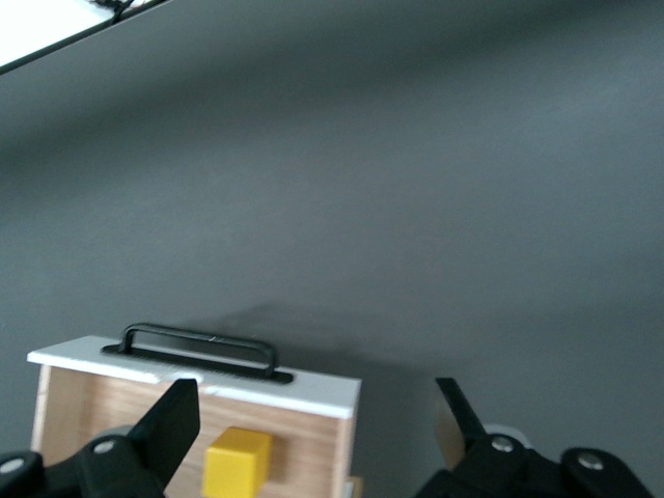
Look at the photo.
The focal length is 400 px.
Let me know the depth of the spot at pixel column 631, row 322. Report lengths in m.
0.465 metres.
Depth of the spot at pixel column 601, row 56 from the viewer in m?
0.446 metres.
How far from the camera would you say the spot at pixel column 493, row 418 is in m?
0.495 metres.
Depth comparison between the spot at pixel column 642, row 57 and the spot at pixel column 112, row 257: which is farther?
The spot at pixel column 112, row 257.
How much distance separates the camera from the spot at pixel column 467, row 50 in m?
0.465 metres.
